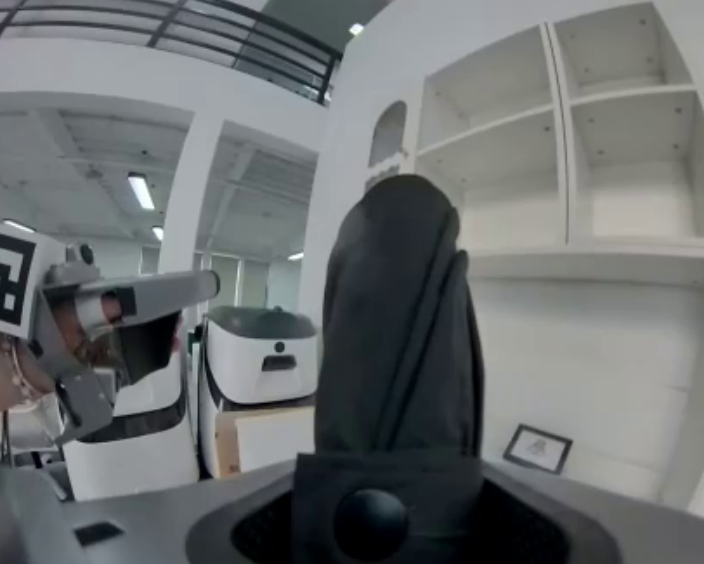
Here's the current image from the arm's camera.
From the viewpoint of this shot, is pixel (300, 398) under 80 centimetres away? No.
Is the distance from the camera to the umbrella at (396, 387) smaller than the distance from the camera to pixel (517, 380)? Yes.
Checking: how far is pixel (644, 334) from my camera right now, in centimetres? 35.6 centimetres.
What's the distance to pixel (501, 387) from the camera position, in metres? 0.627 metres.
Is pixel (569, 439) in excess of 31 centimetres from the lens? Yes.
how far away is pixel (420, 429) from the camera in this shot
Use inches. 3.1 inches.
